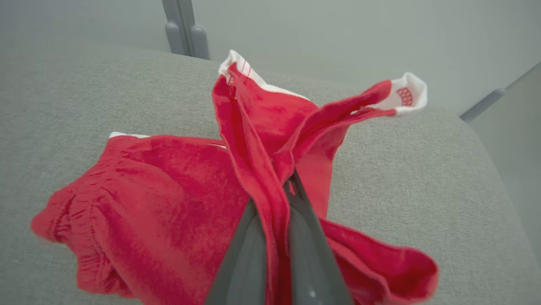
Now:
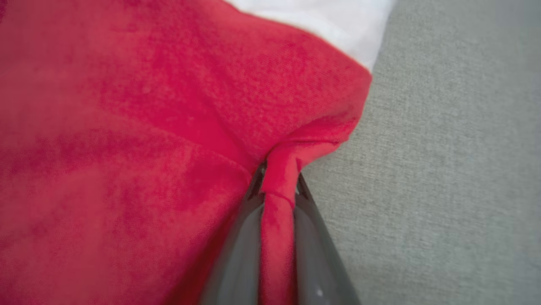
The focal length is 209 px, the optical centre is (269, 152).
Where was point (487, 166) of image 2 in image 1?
[341, 209]
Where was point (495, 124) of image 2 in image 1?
[347, 182]
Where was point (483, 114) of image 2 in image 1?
[339, 177]
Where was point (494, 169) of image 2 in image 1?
[346, 210]
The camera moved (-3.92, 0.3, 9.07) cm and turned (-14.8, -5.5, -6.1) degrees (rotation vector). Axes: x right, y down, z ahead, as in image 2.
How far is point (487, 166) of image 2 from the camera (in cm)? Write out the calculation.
In image 1: (341, 209)
Lens distortion: too large to triangulate
Depth ≈ 11.6 cm
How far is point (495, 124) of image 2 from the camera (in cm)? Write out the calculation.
In image 1: (347, 182)
Lens distortion: too large to triangulate
Depth ≈ 12.5 cm
